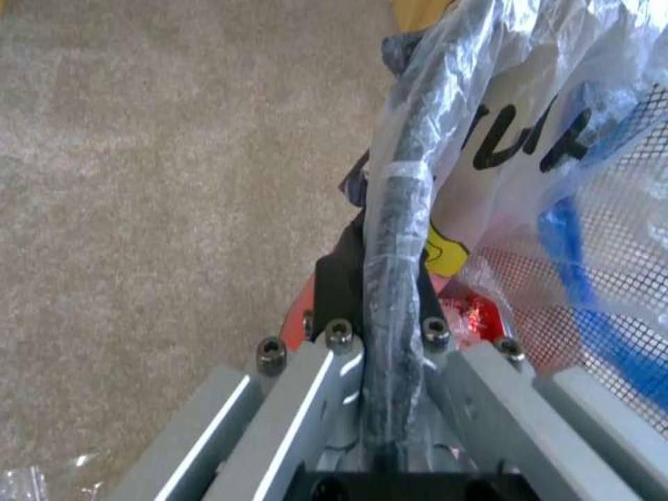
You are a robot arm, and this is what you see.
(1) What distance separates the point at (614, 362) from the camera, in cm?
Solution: 19.8 cm
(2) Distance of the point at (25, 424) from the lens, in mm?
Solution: 358 mm
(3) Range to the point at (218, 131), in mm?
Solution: 552 mm
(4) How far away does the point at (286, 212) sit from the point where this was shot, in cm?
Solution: 53.4 cm
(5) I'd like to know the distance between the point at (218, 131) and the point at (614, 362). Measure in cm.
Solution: 53.4 cm
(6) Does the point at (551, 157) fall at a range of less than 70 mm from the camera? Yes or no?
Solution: No
